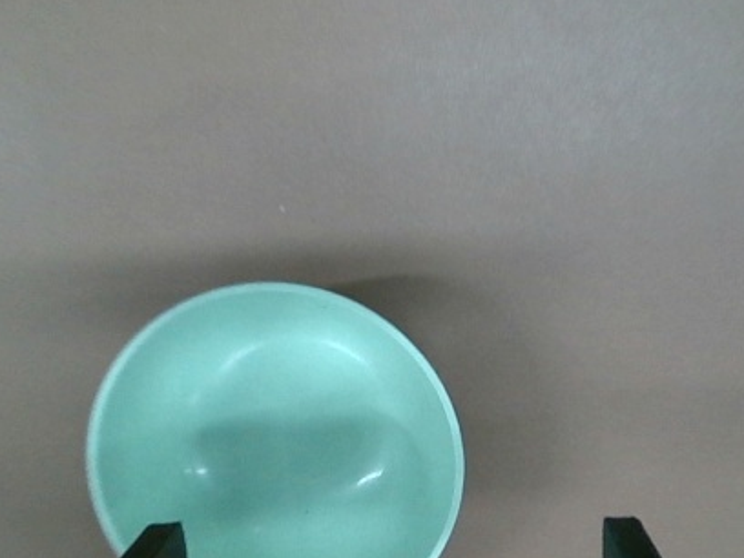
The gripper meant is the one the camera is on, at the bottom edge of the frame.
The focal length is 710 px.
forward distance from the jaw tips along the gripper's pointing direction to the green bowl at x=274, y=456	13.3 cm
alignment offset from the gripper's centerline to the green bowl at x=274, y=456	left: 5.9 cm, down: 3.2 cm
